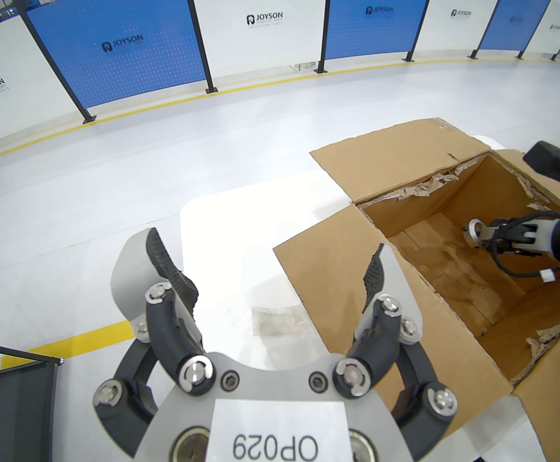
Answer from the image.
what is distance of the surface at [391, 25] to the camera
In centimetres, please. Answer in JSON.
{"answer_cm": 236.7}
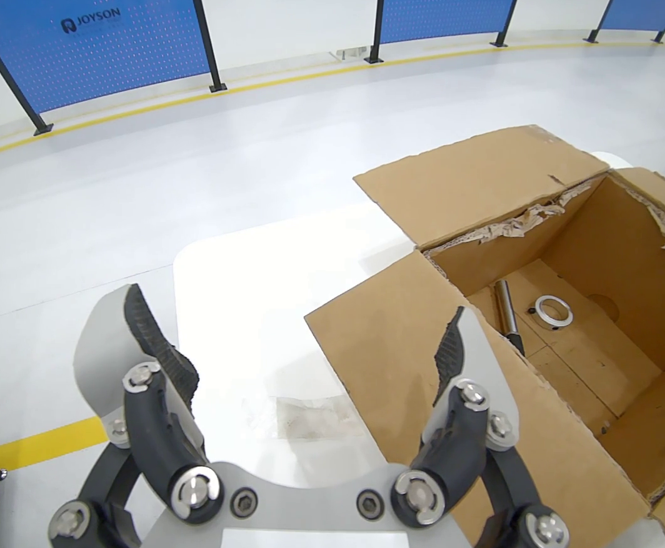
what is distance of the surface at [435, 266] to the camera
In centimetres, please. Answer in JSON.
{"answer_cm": 27.7}
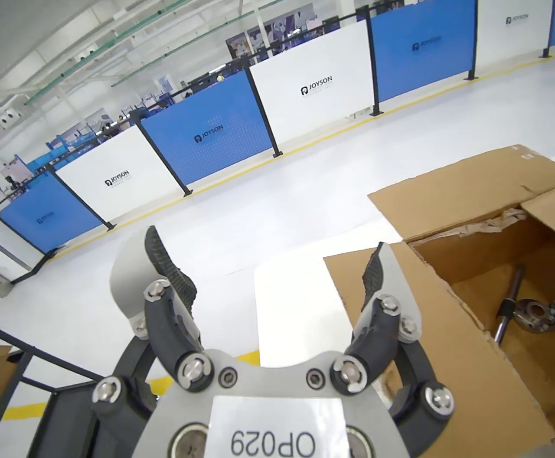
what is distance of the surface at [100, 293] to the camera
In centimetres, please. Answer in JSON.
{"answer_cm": 188.1}
